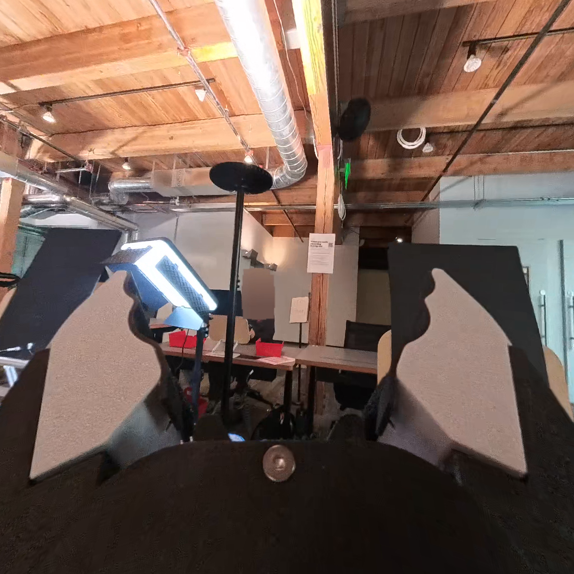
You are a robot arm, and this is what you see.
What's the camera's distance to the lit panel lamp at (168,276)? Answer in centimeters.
Around 67.4 cm.
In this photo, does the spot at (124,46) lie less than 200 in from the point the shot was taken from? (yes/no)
Yes.
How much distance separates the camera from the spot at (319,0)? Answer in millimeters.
Close to 1542 mm.
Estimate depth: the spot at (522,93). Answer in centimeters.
The spot at (522,93) sits about 268.0 cm away.
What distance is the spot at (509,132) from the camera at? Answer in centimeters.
340.0 cm from the camera.
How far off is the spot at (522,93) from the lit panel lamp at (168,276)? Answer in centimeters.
About 382.7 cm.
